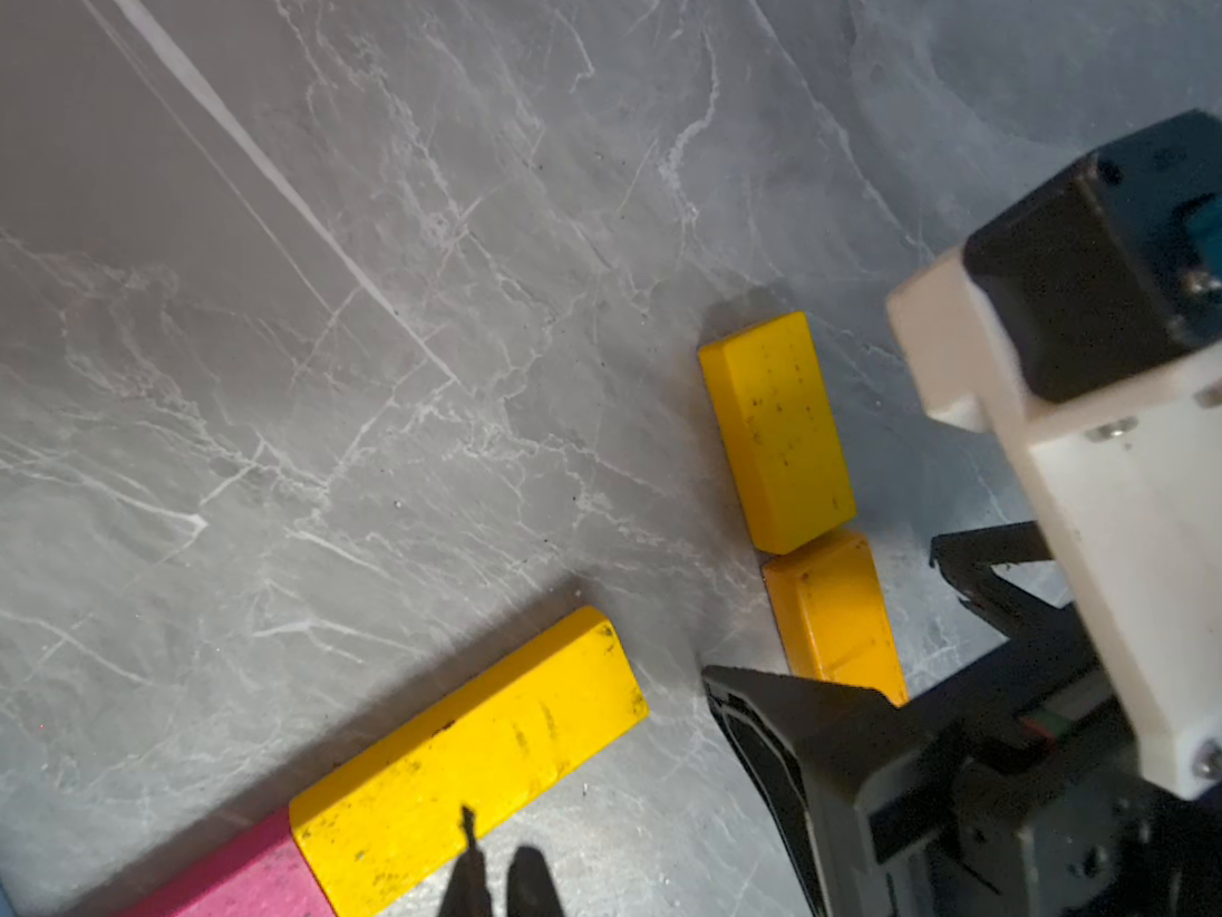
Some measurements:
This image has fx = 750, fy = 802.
From one end to the other, the yellow brick located at (510, 735) is roughly 9.0 centimetres.
To fit around the yellow brick located at (510, 735), the fingers should spread 3.2 centimetres.
The z-distance from the camera to the yellow brick located at (510, 735) is 19.1 centimetres.
